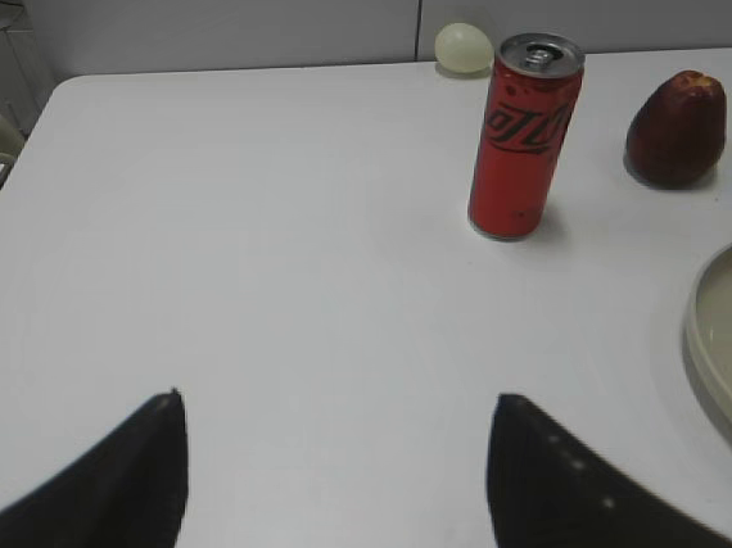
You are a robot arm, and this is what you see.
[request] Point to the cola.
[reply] column 525, row 136
